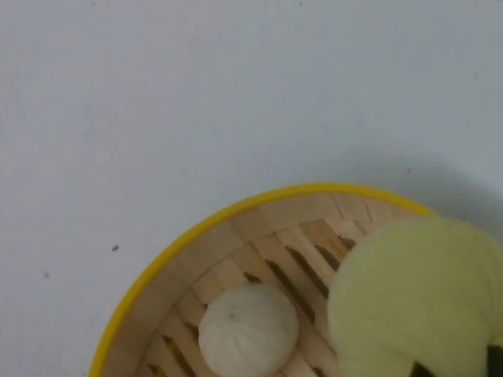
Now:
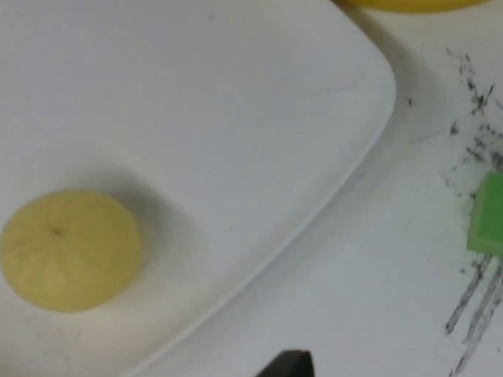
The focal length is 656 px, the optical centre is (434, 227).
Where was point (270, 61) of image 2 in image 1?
out of view
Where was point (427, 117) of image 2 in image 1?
out of view
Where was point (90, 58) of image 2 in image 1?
out of view
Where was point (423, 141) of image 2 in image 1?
out of view
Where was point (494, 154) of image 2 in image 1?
out of view
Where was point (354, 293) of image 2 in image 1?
out of view
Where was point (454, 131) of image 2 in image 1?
out of view
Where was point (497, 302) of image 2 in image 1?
out of view
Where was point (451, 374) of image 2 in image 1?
out of view
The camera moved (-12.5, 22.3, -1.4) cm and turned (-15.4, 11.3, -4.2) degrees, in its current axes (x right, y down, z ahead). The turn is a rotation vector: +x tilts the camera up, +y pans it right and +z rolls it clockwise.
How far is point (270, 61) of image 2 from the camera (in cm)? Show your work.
In image 1: out of view, so can't triangulate
Depth ≈ 34.3 cm
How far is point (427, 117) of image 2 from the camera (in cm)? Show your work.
In image 1: out of view, so can't triangulate
Depth ≈ 35.3 cm
